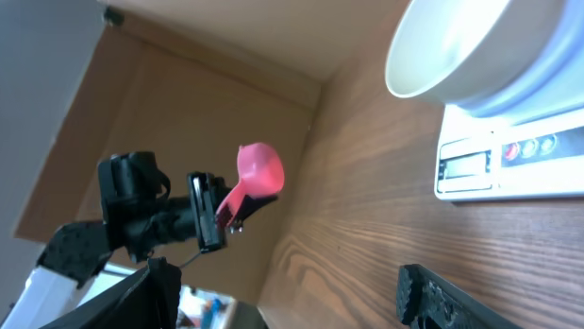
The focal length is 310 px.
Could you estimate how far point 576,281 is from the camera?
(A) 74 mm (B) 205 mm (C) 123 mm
B

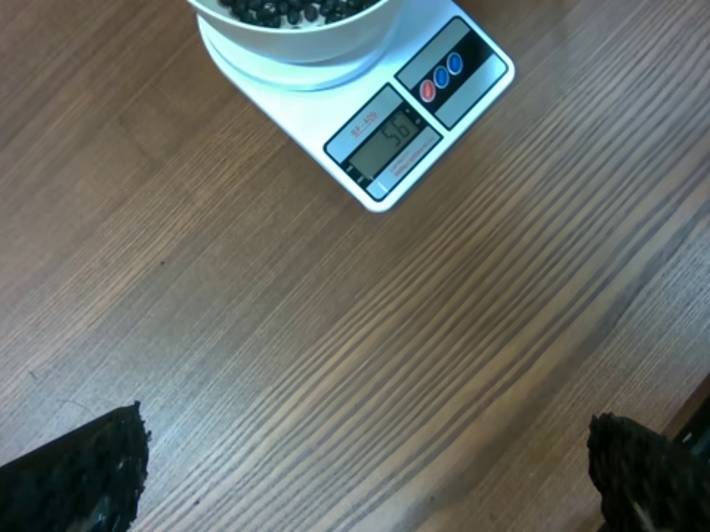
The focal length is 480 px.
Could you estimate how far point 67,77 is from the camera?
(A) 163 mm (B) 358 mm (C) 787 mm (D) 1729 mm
B

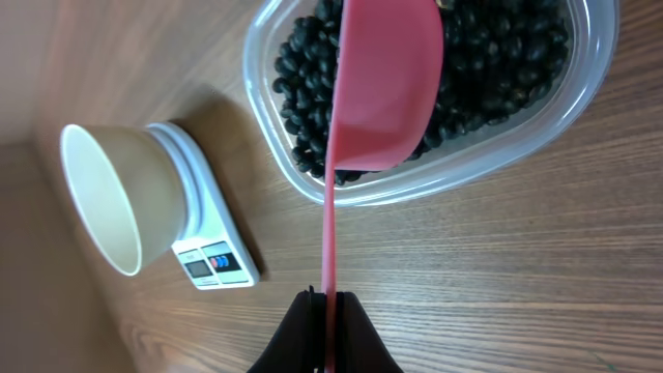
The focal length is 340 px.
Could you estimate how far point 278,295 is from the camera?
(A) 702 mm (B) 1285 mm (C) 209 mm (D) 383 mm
D

